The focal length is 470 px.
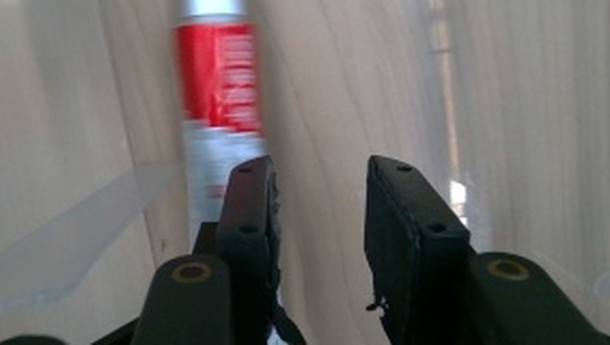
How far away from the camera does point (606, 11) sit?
5.65 inches

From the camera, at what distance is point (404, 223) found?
79mm

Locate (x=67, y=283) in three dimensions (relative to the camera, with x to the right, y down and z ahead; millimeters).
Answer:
(-76, 36, 147)

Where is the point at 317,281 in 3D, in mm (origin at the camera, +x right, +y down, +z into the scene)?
(4, 35, 154)

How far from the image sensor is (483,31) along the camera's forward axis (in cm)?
14.2

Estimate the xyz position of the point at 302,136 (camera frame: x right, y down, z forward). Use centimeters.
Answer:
(-0.1, -1.1, 14.4)

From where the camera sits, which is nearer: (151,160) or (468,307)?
(468,307)

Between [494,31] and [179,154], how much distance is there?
102mm

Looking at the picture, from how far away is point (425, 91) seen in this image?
14.4 centimetres

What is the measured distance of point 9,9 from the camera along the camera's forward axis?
0.13 meters

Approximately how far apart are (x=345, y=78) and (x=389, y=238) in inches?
2.65

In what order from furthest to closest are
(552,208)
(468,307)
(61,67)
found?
(552,208)
(61,67)
(468,307)

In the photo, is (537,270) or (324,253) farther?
(324,253)

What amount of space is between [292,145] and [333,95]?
20 millimetres

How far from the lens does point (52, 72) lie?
13.4cm

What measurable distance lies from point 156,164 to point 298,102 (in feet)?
0.16

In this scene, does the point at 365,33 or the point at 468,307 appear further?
the point at 365,33

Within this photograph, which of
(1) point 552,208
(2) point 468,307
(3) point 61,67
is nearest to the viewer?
(2) point 468,307

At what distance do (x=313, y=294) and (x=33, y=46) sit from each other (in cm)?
11.5

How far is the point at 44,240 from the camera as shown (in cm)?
14.4

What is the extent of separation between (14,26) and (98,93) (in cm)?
3.0

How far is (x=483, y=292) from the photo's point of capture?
6.8cm

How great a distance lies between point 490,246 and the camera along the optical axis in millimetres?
156
